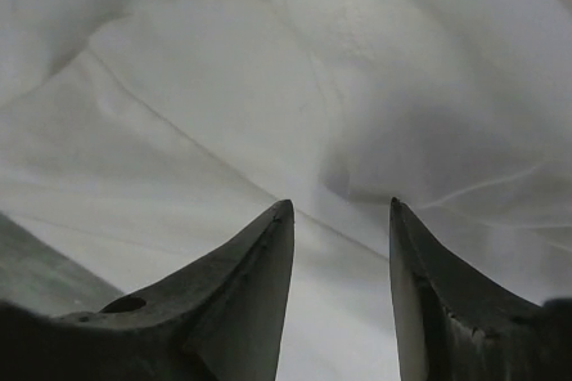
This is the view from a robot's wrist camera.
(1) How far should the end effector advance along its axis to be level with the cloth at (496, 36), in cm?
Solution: 1.4 cm
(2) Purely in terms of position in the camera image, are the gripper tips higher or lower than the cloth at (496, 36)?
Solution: Lower
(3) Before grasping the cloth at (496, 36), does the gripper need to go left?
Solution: No
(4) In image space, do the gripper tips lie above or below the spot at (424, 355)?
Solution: Above
